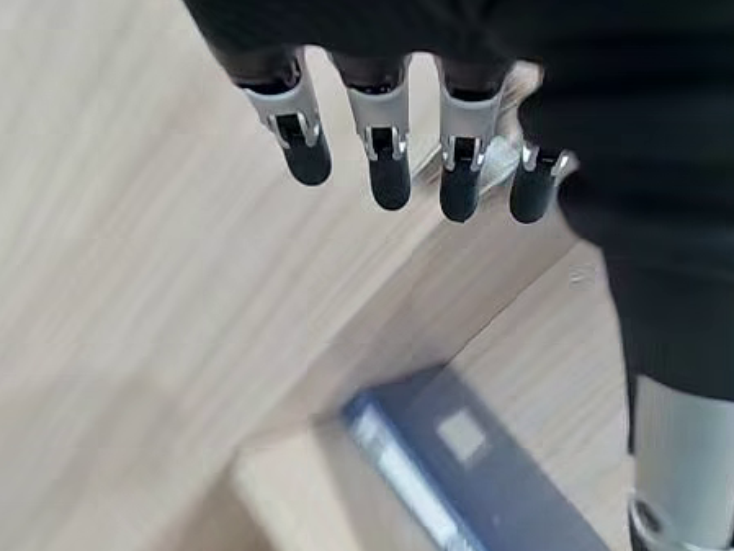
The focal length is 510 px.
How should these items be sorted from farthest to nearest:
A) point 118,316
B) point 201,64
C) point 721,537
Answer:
point 118,316, point 201,64, point 721,537

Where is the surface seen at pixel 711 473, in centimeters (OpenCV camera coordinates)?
(5.1, 2.9, 6.8)

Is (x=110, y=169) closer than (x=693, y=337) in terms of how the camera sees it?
No

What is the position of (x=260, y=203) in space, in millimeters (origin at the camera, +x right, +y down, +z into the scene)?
(-45, -30, 237)

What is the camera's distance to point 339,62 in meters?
0.109

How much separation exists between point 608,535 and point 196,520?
17.59 inches

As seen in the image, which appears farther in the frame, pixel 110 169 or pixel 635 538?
pixel 110 169

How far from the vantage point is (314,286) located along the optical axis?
0.289 meters

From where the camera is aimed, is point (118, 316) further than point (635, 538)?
Yes

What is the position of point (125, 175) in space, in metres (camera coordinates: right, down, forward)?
(-0.087, -0.035, 0.205)

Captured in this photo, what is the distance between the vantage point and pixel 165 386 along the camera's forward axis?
0.972 ft

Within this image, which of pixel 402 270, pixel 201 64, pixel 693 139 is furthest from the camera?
pixel 402 270

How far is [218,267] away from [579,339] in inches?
18.10

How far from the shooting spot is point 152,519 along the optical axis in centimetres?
39.5

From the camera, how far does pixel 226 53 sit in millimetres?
101

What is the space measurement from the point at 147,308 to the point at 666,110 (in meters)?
0.241

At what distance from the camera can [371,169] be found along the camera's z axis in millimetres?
159

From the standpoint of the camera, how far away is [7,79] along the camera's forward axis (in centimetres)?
17.2

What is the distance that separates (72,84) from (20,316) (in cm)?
10.4

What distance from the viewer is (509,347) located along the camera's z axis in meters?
0.611

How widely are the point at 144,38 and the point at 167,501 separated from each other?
1.079ft

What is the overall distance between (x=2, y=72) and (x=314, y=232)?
12.7 centimetres

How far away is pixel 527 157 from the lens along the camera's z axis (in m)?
0.145
